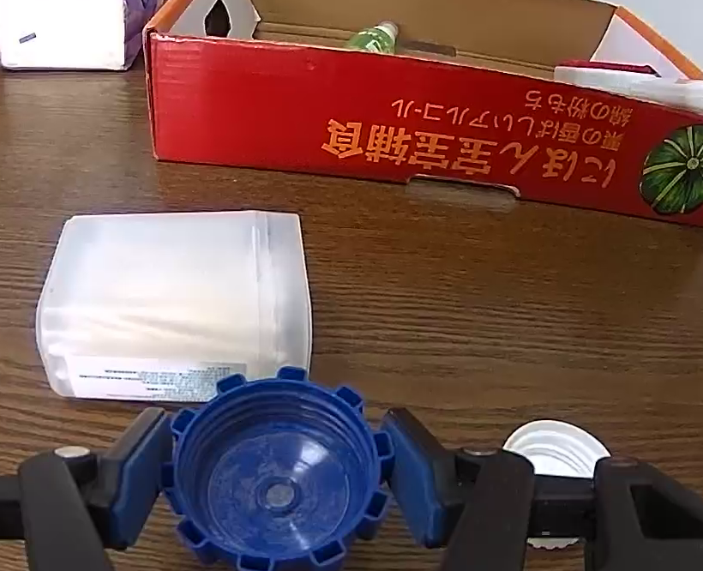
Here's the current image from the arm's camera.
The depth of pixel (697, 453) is 214 millimeters.
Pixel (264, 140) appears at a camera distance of 306 millimeters.
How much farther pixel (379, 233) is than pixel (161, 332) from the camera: 110 millimeters.
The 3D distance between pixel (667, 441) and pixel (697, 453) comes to 14 millimeters.
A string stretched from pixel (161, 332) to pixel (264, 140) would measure 151 millimeters.
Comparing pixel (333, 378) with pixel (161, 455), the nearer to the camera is pixel (161, 455).
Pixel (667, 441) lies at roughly 217 millimeters from the camera.
